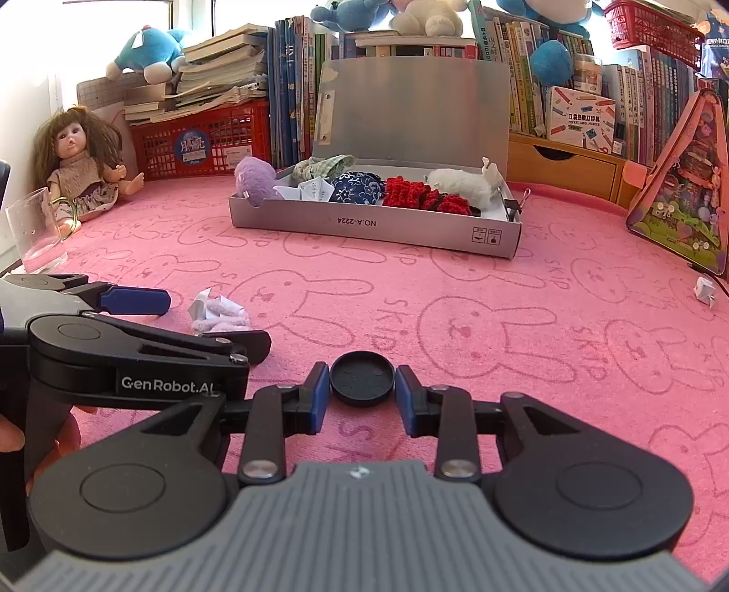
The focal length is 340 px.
camera-to-doll at pixel (80, 173) distance	0.43 meters
the black round lid at pixel (362, 378) distance from the spot at (138, 291)	0.16 meters
farther from viewpoint the black round lid at pixel (362, 378) vs the spot at (618, 162)	the spot at (618, 162)
the doll at pixel (80, 173)–the spot at (579, 160) distance	0.87 meters
